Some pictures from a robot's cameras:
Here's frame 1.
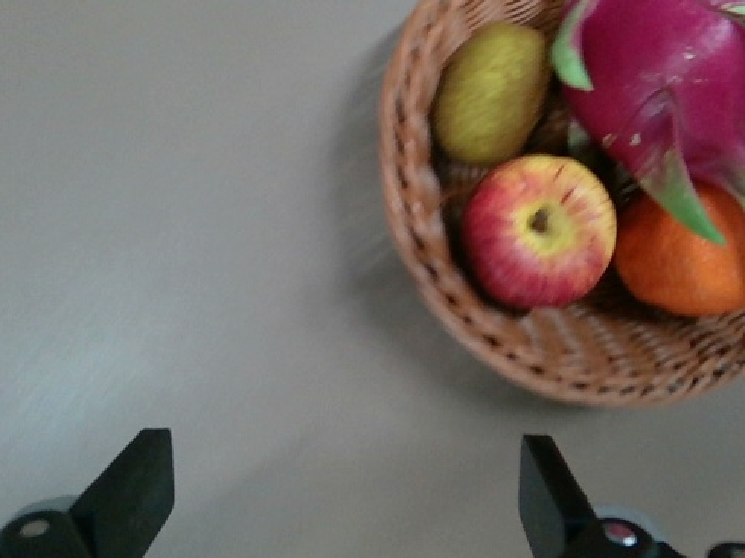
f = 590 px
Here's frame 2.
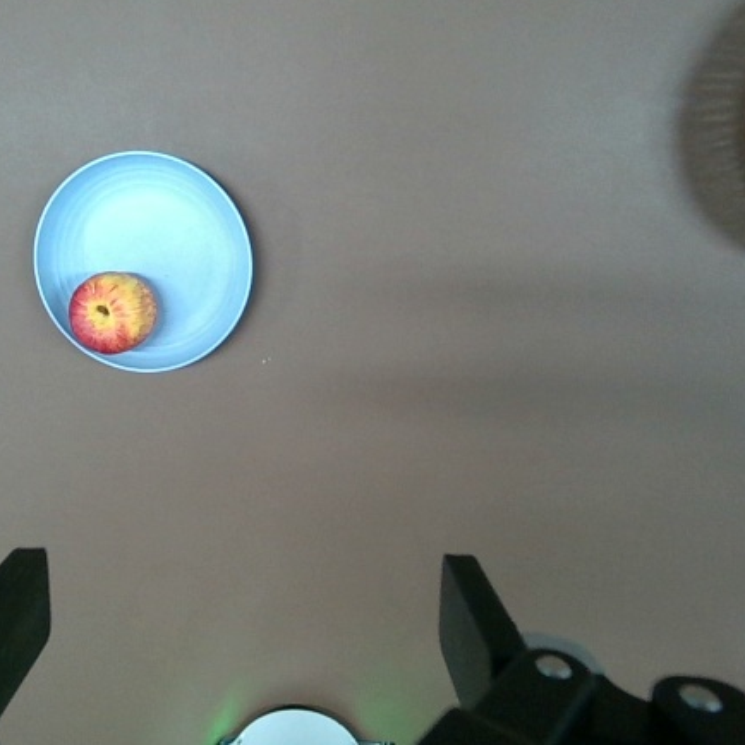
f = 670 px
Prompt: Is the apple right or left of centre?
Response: left

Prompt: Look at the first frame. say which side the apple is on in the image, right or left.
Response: right

